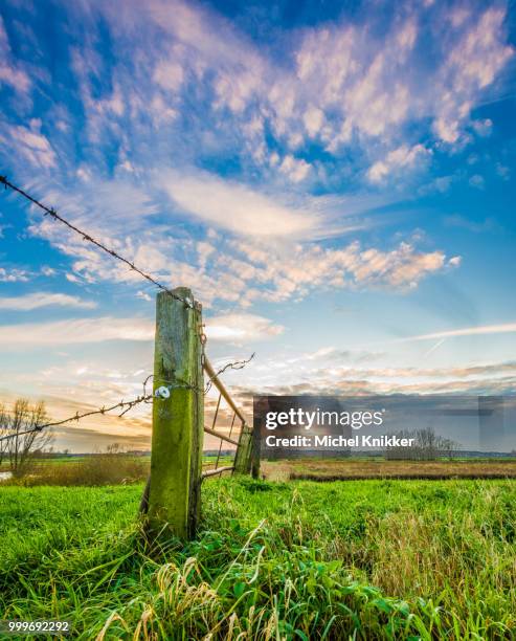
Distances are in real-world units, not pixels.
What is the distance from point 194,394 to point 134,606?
1529mm

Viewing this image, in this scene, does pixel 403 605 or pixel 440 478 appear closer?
pixel 403 605

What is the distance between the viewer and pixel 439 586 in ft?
10.5

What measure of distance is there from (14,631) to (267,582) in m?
1.31

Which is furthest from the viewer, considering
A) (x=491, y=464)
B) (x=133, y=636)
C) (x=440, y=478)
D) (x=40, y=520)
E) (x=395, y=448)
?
(x=395, y=448)

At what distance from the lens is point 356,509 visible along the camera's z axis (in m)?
5.86

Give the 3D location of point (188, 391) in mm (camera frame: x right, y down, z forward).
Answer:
(-530, 542, 3375)

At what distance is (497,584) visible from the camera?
3.21 meters

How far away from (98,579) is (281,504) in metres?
3.13

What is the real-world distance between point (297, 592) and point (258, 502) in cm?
364

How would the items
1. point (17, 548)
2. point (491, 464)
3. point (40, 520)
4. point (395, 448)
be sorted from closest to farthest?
1. point (17, 548)
2. point (40, 520)
3. point (491, 464)
4. point (395, 448)

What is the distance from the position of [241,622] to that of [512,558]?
2393mm

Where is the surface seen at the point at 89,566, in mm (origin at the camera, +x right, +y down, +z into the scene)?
(-1104, 1608, 2885)

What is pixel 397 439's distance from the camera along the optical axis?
2855 cm

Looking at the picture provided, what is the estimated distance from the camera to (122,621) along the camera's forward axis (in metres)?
1.94

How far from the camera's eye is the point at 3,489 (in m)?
9.80

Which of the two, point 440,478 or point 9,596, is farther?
point 440,478

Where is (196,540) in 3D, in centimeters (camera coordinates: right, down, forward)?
(-45, 160, 320)

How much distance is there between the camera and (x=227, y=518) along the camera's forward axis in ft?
11.5

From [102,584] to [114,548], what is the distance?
0.97 ft

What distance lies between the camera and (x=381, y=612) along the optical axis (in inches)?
93.6

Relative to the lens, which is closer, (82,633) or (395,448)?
(82,633)

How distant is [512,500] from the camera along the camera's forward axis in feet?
20.4
